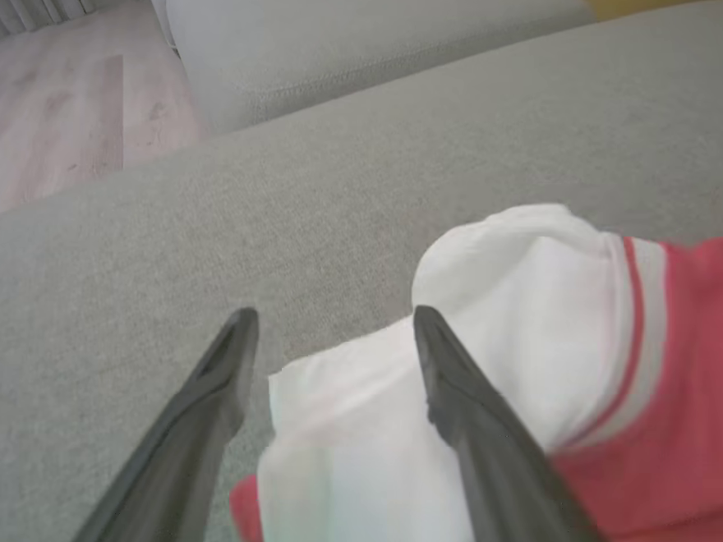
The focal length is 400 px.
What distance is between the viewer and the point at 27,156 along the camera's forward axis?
1169 mm

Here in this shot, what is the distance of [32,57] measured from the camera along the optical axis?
2.001m

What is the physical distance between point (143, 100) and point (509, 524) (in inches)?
65.25

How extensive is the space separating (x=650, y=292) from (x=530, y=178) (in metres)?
0.111

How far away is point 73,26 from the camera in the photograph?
2374mm

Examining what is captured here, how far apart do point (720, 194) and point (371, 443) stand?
196 millimetres

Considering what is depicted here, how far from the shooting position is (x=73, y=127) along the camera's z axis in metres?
1.280

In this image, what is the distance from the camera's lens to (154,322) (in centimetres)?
16.4

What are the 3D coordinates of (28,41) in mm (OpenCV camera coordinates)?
(-2026, -1408, 2276)

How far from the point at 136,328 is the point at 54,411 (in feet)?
0.138

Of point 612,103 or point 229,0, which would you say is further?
point 229,0

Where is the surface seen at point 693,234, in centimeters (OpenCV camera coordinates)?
(13.7, -1.5, 17.2)

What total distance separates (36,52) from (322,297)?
9.393ft

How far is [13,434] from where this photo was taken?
13.4 centimetres

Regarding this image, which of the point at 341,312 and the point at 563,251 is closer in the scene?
the point at 563,251

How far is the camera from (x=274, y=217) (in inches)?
8.09

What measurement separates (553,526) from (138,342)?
0.157 metres

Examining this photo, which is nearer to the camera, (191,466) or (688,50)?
(191,466)

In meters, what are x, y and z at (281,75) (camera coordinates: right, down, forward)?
(-0.093, -0.228, 0.468)

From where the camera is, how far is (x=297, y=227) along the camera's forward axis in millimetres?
197

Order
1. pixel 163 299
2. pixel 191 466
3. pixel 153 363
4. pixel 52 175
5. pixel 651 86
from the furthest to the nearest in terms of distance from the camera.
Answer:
1. pixel 52 175
2. pixel 651 86
3. pixel 163 299
4. pixel 153 363
5. pixel 191 466

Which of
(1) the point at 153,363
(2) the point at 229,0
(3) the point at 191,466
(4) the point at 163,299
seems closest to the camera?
(3) the point at 191,466

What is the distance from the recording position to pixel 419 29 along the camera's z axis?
50.7 cm
